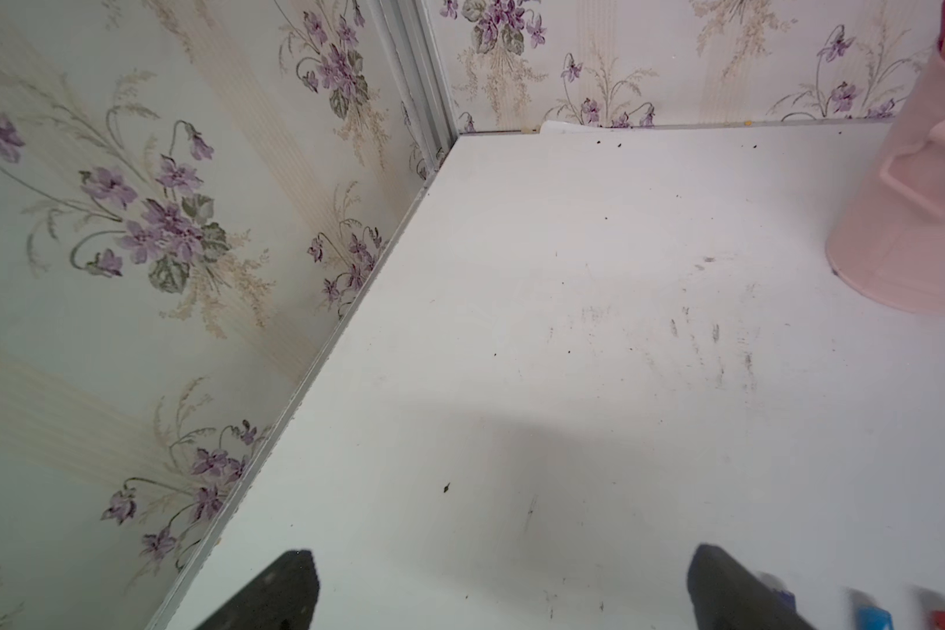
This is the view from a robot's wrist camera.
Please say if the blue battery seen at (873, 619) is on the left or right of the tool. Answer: Right
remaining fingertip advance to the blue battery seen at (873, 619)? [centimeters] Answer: About 3.1 centimeters
